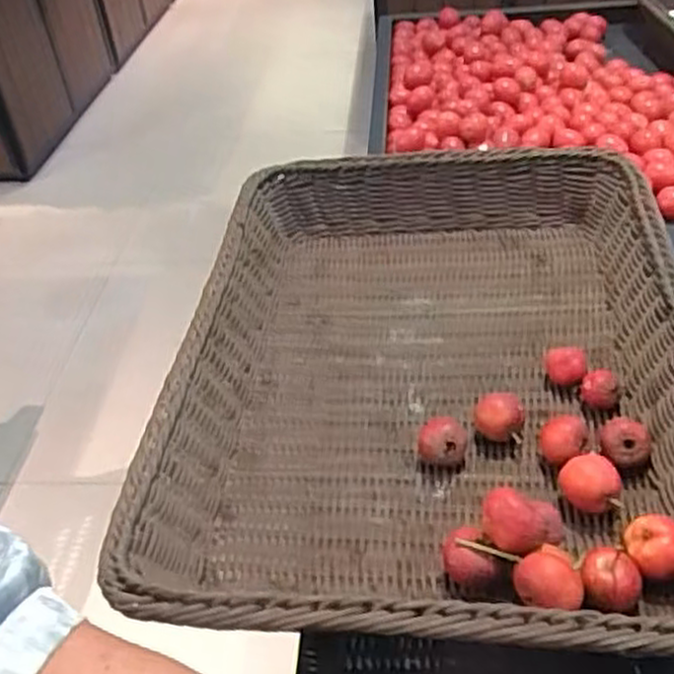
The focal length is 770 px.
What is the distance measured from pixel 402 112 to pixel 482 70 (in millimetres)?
183

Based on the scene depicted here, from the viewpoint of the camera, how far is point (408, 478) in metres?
0.551

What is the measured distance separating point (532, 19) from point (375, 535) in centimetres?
131.7

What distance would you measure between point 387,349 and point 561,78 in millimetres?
742

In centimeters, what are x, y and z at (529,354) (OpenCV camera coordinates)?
(16.1, 1.5, 64.6)

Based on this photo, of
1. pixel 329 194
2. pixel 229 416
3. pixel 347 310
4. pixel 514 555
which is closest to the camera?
pixel 514 555

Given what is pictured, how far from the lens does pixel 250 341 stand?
650 mm

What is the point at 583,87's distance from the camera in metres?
1.163

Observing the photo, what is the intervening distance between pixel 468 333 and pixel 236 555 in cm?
28.9

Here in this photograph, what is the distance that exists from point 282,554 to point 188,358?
15.3cm

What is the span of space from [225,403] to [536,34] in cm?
118.5

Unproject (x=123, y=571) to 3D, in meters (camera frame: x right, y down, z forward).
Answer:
(-0.114, 0.125, 0.418)

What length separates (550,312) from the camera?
26.99 inches

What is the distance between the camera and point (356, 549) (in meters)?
0.505

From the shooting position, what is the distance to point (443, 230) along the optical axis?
2.581 ft

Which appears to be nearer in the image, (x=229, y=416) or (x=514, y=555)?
(x=514, y=555)

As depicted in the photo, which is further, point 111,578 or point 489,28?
point 489,28

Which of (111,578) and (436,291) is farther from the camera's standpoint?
(436,291)

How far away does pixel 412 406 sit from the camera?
60.9cm

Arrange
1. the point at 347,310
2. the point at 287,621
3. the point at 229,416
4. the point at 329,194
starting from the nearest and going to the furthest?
the point at 287,621
the point at 229,416
the point at 347,310
the point at 329,194

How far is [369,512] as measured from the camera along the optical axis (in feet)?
1.738

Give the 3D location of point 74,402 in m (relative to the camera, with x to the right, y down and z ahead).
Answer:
(-0.791, 0.195, 2.326)

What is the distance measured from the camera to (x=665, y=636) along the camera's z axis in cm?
37.5
